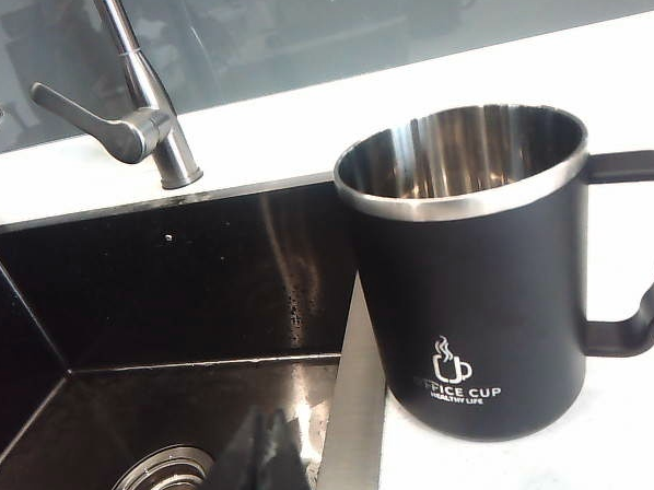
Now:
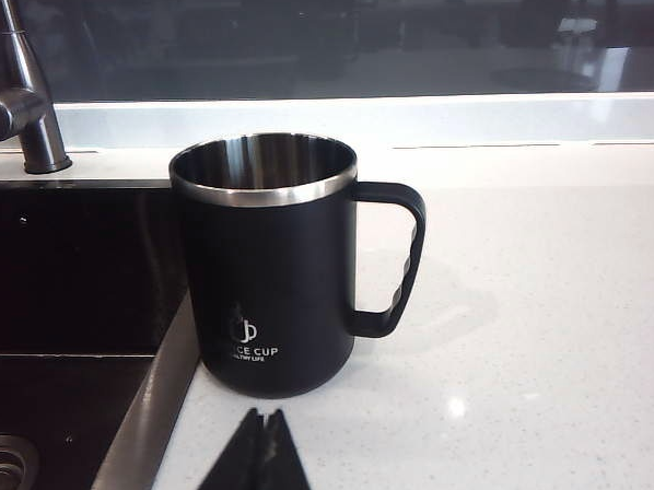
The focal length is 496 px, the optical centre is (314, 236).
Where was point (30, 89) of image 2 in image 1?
[154, 106]
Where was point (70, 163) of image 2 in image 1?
[201, 173]
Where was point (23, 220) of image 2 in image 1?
[169, 237]
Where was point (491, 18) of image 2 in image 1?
out of view
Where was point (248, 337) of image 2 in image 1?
[461, 376]
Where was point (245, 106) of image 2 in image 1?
[366, 81]
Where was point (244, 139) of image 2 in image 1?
[414, 123]
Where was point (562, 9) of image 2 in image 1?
out of view
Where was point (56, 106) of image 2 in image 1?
[180, 118]
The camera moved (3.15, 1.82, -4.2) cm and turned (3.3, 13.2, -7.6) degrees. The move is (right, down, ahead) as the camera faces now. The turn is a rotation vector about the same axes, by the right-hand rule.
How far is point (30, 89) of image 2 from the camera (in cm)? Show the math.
Same point in image 1: (154, 106)
Lens distortion: small
Without the rotation = (154, 106) rotated by (-3.3, -13.2, 7.6) degrees = (39, 95)
Disparity in x = 39 - 30 = 9 px, too small to triangulate
Estimated depth ≈ 51.3 cm
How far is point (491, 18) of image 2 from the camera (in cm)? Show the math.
Same point in image 1: out of view, so can't triangulate
Estimated depth ≈ 55.2 cm
